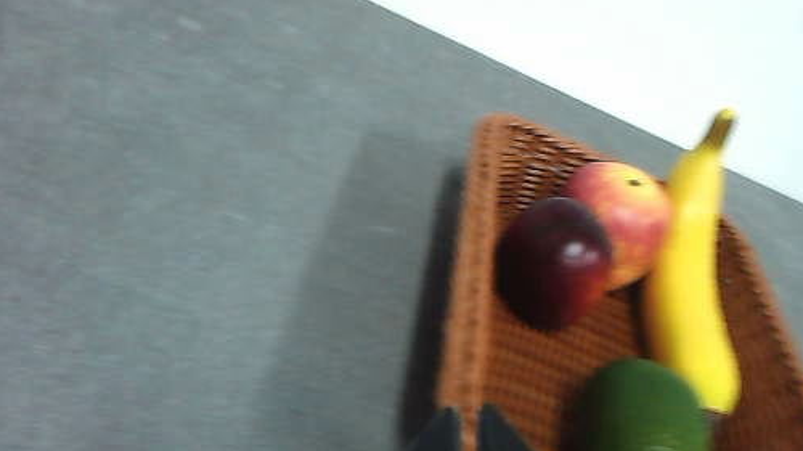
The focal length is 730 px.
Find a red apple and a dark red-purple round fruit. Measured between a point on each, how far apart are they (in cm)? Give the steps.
Red apple: at (623, 212), depth ≈ 40.1 cm
Dark red-purple round fruit: at (554, 262), depth ≈ 35.9 cm
Offset in the image plane ≈ 5.1 cm
Depth offset = 40.1 − 35.9 = 4.2 cm
Total distance = √(offset in the image plane² + depth offset²) = √(5.1² + 4.2²) = 6.6 cm
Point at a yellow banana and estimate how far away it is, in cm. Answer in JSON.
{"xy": [691, 292], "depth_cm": 40.2}
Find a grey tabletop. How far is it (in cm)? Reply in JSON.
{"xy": [169, 268], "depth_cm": 32.2}
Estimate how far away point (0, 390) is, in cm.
24.7
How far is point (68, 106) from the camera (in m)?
0.376
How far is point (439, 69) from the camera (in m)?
0.646
